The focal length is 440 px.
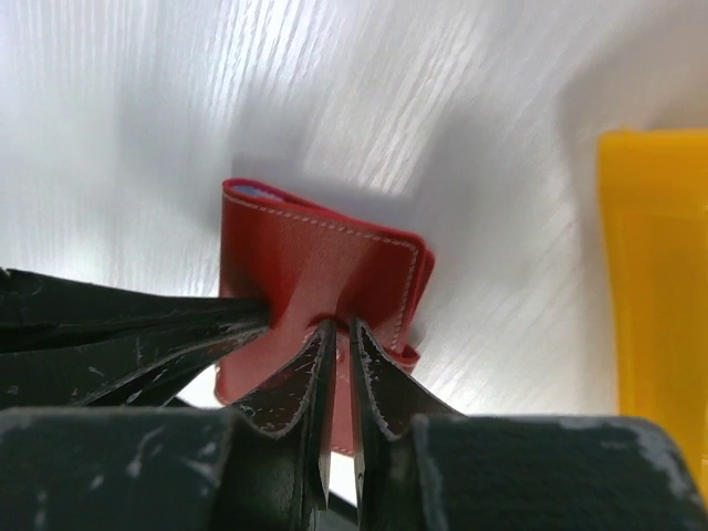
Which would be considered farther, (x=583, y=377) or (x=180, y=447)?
(x=583, y=377)

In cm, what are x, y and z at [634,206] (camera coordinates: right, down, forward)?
(5.9, -1.3, 9.1)

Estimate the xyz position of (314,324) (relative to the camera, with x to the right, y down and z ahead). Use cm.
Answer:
(-1.5, 2.1, 16.4)

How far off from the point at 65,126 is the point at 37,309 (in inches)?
4.17

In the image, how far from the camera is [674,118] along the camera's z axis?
0.360 ft

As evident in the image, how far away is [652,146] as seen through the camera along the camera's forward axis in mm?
82

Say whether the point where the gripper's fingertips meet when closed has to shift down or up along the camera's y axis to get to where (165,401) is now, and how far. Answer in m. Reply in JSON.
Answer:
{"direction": "down", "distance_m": 0.028}

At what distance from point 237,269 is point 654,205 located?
0.429ft

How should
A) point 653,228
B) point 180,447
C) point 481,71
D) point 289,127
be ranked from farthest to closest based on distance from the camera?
point 289,127 > point 481,71 > point 653,228 > point 180,447

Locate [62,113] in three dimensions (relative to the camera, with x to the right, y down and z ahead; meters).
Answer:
(-0.118, -0.063, 0.174)

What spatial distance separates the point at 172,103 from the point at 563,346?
0.163m

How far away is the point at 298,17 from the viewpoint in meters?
0.129

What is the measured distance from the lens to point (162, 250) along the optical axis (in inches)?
7.48

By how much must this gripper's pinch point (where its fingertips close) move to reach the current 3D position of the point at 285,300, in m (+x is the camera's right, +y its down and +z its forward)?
(-0.022, -0.008, 0.014)

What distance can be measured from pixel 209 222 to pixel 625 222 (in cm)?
14.3

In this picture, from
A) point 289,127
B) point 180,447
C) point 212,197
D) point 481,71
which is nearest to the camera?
point 180,447

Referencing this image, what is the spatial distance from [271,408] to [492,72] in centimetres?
10.4

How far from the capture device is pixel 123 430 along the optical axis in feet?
0.107

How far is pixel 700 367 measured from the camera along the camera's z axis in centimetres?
9.4

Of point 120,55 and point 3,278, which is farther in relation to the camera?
point 120,55

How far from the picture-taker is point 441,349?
0.541ft

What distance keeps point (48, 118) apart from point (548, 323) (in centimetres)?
21.1

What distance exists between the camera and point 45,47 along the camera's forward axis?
163mm

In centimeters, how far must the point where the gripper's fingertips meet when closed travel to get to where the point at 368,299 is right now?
1.3

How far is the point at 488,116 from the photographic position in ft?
0.407

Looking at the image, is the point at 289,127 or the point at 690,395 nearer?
the point at 690,395

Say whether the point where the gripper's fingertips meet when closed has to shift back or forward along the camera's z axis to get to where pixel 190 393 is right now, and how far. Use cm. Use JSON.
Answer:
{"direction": "forward", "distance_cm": 8.1}
